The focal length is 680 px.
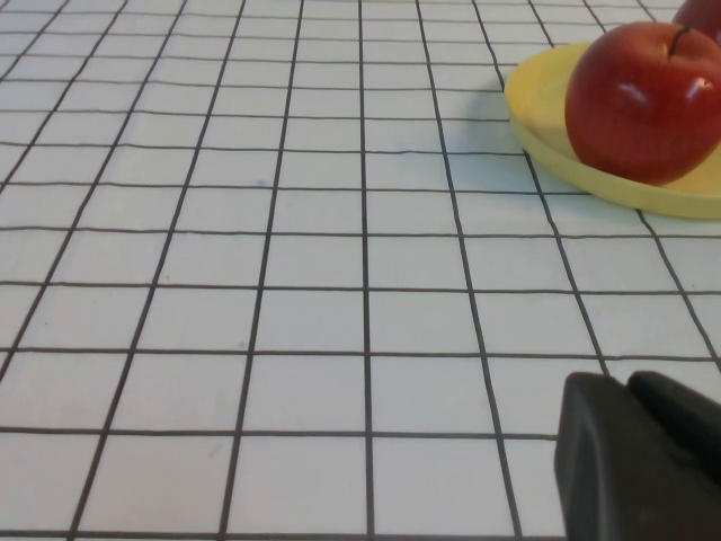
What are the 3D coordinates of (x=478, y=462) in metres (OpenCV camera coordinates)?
(0.044, 0.064, 0.247)

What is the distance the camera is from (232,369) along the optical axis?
278mm

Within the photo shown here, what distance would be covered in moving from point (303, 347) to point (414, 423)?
0.058m

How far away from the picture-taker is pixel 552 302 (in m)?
0.311

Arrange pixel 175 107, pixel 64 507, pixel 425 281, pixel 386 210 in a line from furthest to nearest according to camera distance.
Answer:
pixel 175 107, pixel 386 210, pixel 425 281, pixel 64 507

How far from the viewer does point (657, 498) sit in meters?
0.072

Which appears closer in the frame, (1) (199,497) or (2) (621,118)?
(1) (199,497)

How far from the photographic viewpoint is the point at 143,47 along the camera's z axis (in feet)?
1.652

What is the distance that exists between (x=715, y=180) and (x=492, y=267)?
5.93 inches

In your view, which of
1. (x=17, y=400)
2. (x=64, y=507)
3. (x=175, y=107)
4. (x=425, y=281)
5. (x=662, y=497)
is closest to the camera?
(x=662, y=497)

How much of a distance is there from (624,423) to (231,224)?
28.1 centimetres

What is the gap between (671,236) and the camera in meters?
0.349

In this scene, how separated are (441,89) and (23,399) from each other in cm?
32.6

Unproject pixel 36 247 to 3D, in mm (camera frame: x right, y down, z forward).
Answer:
(-154, -19, 332)

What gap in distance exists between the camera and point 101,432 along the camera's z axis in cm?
25.4

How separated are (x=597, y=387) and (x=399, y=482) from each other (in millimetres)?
149

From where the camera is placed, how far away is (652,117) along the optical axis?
0.329 metres

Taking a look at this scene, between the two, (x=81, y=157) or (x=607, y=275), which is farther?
(x=81, y=157)

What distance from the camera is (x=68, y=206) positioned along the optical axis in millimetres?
357

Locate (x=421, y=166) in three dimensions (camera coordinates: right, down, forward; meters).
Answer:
(0.038, -0.069, 0.393)

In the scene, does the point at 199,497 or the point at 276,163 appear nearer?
the point at 199,497

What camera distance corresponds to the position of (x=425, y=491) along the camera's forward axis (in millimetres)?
238

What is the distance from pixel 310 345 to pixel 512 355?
0.085m
